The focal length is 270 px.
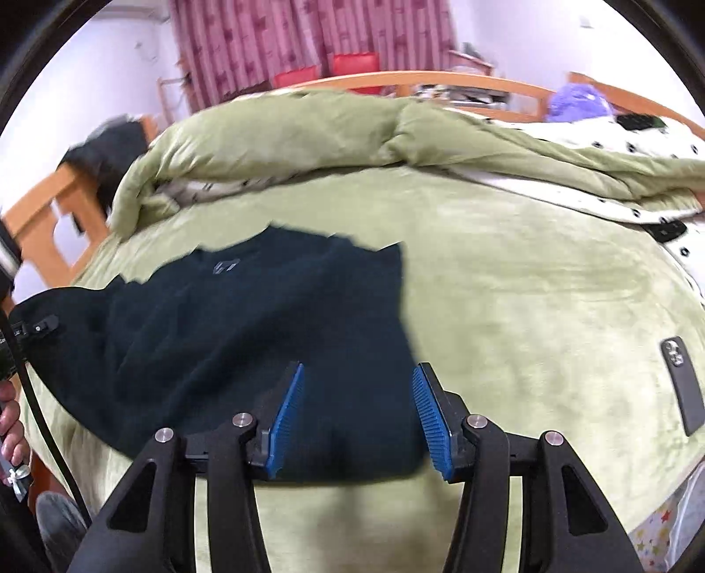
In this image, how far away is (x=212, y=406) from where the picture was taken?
229mm

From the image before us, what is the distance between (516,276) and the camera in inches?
12.23

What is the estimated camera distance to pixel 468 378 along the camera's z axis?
0.23 m

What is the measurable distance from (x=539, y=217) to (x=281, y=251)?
458 mm

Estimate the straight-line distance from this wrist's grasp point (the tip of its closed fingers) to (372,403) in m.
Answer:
0.10

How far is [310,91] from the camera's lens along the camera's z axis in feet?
2.03

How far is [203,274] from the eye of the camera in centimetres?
39.7

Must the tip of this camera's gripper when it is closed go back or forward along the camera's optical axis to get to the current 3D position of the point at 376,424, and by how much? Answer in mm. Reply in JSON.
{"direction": "forward", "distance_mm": 72}

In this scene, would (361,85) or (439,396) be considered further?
(361,85)

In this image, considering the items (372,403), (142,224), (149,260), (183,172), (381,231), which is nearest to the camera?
(372,403)

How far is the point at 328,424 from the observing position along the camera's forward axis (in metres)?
0.21

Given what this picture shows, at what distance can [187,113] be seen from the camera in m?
1.74

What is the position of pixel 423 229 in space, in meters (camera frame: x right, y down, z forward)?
(0.101, -0.111, 0.407)

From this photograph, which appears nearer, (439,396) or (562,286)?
(439,396)

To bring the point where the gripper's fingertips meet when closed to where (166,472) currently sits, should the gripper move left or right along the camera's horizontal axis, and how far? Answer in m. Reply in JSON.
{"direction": "left", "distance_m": 0.053}

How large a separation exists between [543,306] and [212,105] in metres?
2.71

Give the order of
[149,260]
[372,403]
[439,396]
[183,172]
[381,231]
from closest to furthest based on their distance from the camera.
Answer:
[439,396] → [372,403] → [381,231] → [149,260] → [183,172]

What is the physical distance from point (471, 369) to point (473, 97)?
209.0 centimetres

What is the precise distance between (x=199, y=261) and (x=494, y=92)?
216.8cm

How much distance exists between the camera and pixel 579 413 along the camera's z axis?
0.18m

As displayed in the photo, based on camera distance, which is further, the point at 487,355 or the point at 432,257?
the point at 432,257

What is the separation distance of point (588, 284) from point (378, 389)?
327mm

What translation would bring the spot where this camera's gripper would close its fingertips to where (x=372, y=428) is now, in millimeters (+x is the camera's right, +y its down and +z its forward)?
(10, 64, 70)

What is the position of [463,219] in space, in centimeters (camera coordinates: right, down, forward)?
(17.6, -13.6, 41.7)

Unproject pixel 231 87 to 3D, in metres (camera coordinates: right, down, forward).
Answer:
(-1.078, -1.818, 1.597)

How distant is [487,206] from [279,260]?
37.8 centimetres

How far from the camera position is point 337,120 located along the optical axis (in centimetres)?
56.5
